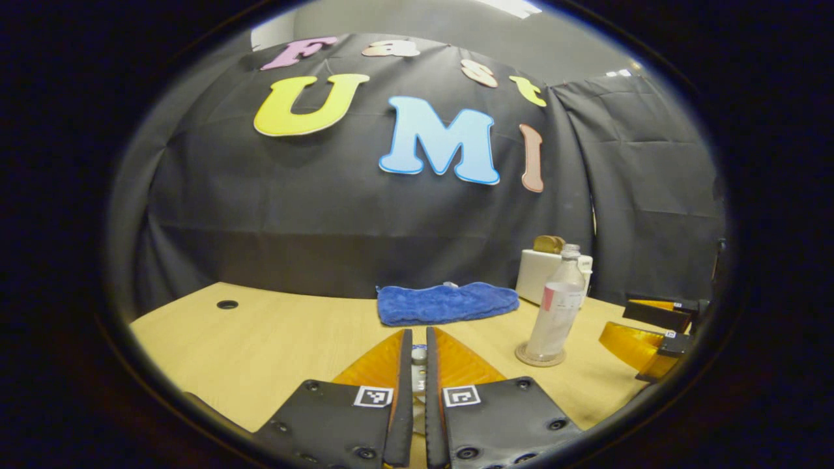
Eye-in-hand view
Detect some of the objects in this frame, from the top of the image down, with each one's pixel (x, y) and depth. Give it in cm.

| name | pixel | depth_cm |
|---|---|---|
| yellow letter U | [274, 117] | 40.2 |
| blue letter M | [416, 119] | 56.7 |
| brown letter I | [532, 179] | 66.7 |
| clear plastic bottle | [563, 294] | 22.3 |
| blue towel | [444, 303] | 48.5 |

